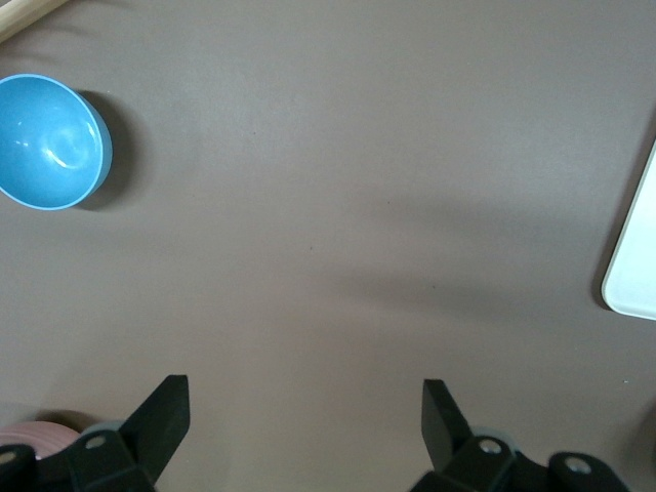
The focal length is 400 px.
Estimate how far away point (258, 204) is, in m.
0.467
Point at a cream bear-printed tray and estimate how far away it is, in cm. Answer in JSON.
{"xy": [634, 268], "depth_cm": 47.0}
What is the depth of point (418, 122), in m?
0.442
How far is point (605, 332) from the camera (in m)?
0.494
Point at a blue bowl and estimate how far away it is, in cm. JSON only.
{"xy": [46, 140], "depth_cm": 43.8}
